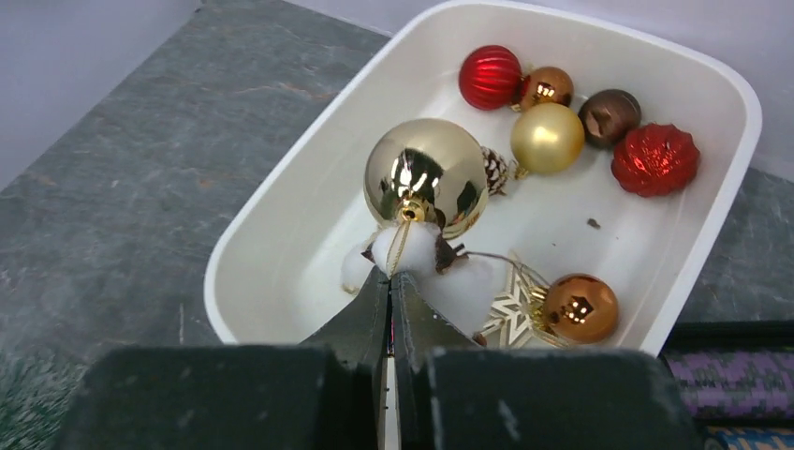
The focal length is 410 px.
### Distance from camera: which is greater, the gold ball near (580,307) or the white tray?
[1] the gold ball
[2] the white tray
[2] the white tray

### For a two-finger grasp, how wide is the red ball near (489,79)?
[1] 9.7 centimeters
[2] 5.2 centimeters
[2] 5.2 centimeters

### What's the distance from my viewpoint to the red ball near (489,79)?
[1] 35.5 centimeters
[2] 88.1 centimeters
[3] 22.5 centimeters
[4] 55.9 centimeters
[1] 35.5 centimeters

